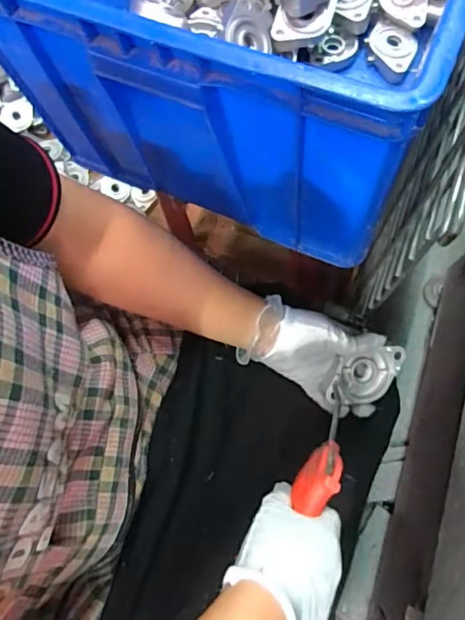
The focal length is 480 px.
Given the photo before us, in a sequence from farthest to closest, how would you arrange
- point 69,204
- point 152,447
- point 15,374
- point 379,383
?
point 379,383 > point 152,447 > point 69,204 > point 15,374

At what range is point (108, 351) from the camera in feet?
1.440

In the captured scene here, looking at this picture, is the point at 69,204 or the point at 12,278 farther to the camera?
the point at 69,204

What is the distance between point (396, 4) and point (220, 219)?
1.957 ft

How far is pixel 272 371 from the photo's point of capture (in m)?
0.550

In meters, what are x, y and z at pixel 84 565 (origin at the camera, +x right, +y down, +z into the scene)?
(-0.112, 0.188, 0.417)

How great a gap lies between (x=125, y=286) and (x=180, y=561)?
290 millimetres

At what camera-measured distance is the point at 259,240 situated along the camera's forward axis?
107.6 cm

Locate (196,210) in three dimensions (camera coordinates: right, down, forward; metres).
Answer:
(-0.080, -0.243, 1.087)

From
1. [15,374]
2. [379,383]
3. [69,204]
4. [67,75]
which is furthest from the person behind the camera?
[379,383]

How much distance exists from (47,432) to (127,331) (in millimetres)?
223

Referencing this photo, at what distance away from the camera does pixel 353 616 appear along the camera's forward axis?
98.9 centimetres

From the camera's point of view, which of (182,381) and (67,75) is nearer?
(67,75)

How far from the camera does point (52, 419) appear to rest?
0.964ft

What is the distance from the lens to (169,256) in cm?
44.0

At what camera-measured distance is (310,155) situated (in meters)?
0.366

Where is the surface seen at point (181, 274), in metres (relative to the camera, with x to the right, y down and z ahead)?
(-0.046, -0.040, 0.451)

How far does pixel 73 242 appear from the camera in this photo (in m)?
0.366

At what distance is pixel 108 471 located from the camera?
0.428 meters

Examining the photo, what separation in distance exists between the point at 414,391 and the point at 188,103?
0.923 m

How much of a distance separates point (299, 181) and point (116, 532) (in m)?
0.331

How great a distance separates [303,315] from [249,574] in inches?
9.85

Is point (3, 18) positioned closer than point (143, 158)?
Yes
